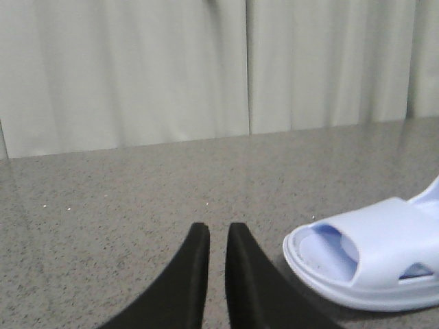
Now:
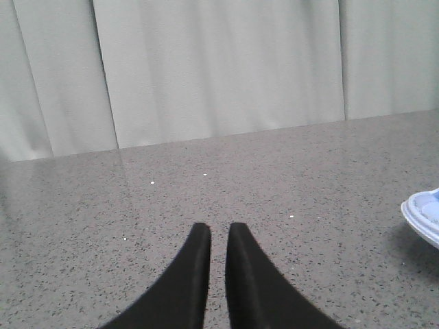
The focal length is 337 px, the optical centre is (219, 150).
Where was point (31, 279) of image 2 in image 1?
out of view
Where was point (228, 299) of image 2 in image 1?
on the gripper
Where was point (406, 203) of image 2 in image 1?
[287, 239]
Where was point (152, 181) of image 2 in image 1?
[45, 204]
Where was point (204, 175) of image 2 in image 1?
[105, 196]
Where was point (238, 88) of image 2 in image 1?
[147, 98]
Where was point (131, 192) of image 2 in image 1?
[18, 218]
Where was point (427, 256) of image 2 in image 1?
[303, 286]
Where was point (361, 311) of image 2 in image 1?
out of view
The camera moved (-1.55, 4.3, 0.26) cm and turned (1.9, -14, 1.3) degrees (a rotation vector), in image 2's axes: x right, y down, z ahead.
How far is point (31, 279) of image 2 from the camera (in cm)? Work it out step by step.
In image 1: out of view, so can't triangulate
Estimated depth ≈ 28.7 cm
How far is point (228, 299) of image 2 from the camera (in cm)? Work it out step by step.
In image 1: it moves with the camera, so can't triangulate
Estimated depth ≈ 10.5 cm
